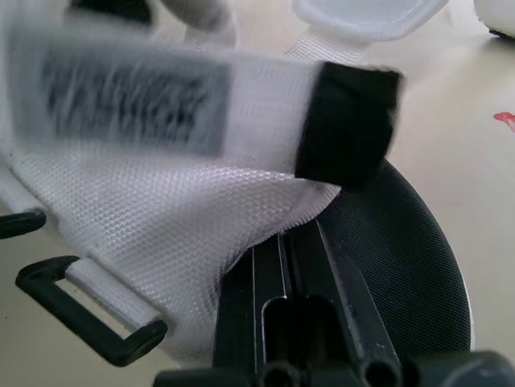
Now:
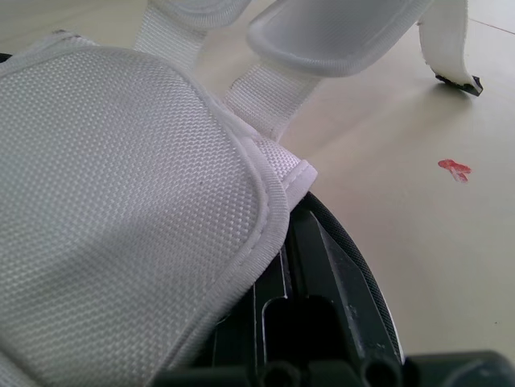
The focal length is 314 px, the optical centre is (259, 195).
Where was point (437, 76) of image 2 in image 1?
[491, 31]
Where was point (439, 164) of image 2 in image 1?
[495, 117]
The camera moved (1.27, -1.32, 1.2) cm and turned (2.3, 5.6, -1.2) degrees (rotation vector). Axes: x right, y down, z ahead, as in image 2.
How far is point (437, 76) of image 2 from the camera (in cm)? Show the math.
Match in image 1: (491, 31)
Lens distortion: small
Without the rotation = (491, 31) rotated by (-2.3, -5.6, 1.2) degrees = (446, 61)
Shift in y = 61 - 76 = -15 px
Pixels from centre = 61 - 195 = -134 px
Depth = (focal length * move down - pixels from centre * move ahead) / shift = (314 * (-1.32) - (-134) * 1.2) / (-15) = (-414.48 - (-160.8)) / (-15) = -253.68 / (-15) = 16.9 cm
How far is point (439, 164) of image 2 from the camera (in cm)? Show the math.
Match in image 1: (495, 117)
Lens distortion: small
Without the rotation = (495, 117) rotated by (-2.3, -5.6, 1.2) degrees = (450, 139)
Shift in y = 139 - 164 = -25 px
Pixels from centre = 139 - 195 = -56 px
Depth = (focal length * move down - pixels from centre * move ahead) / shift = (314 * (-1.32) - (-56) * 1.2) / (-25) = (-414.48 - (-67.2)) / (-25) = -347.28 / (-25) = 13.9 cm
